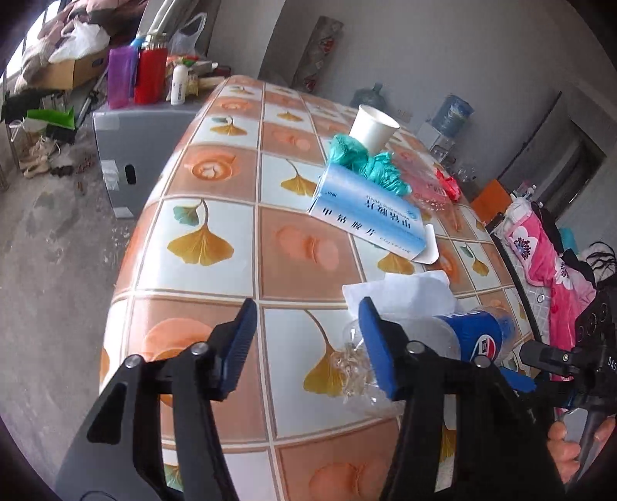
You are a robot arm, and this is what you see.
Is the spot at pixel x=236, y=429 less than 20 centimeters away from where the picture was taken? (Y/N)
Y
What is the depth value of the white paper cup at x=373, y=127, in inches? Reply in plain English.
Relative to the camera, the white paper cup at x=373, y=127 sits at a depth of 12.0 inches.
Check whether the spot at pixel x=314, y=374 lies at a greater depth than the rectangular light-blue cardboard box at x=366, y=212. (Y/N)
N
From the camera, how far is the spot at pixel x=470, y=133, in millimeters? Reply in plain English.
The spot at pixel x=470, y=133 is at a depth of 1837 millimeters.
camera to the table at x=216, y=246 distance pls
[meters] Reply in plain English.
The table at x=216, y=246 appears at a camera distance of 0.178 meters.
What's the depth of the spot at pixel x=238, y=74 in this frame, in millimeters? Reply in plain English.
Measured from the camera, the spot at pixel x=238, y=74 is 886 millimeters away.
